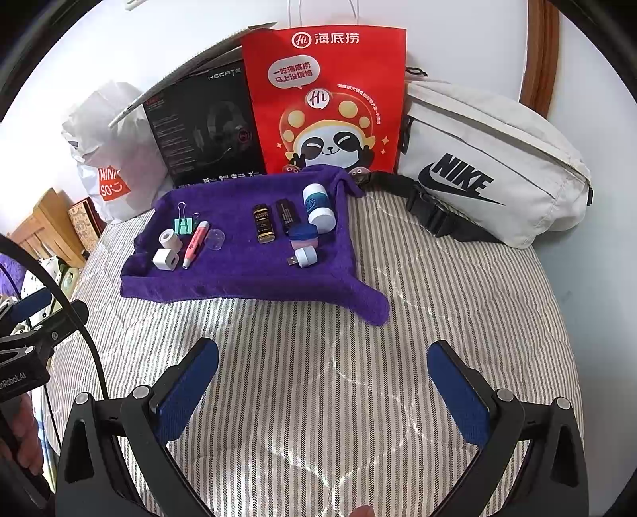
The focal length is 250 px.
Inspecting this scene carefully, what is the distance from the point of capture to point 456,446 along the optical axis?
0.552ft

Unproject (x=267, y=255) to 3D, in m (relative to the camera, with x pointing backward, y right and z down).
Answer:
(-0.320, -0.074, -0.020)

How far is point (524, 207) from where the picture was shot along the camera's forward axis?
0.248 metres

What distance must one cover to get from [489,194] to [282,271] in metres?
0.309

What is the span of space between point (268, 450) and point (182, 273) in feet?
0.853

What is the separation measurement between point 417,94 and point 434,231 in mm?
210

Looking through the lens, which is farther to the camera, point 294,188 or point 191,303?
point 294,188

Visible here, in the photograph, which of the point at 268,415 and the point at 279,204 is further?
the point at 279,204

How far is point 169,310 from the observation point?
0.927 feet

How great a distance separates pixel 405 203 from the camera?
0.376m

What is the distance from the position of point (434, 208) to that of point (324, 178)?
0.173 meters

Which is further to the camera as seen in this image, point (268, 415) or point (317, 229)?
point (317, 229)

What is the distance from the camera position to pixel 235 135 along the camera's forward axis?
35.4cm

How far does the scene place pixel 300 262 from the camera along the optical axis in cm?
29.2

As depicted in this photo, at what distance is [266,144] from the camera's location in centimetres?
35.9

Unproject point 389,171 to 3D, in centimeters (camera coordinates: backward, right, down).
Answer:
(-39.3, 11.5, -17.3)

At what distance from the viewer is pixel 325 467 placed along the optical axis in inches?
6.78

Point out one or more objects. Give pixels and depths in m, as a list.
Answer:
- purple towel [239,278]: 0.260 m
